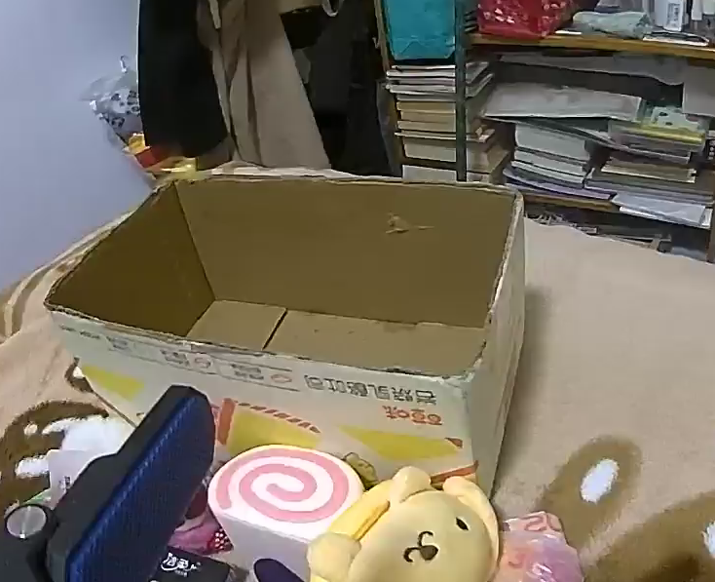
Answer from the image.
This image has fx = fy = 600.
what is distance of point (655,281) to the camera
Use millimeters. 405 mm
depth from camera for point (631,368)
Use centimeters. 34.4 cm
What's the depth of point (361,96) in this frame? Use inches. 49.7 in
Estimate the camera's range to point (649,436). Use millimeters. 301 mm
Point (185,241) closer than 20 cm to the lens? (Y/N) N
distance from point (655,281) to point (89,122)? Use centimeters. 127.0 cm
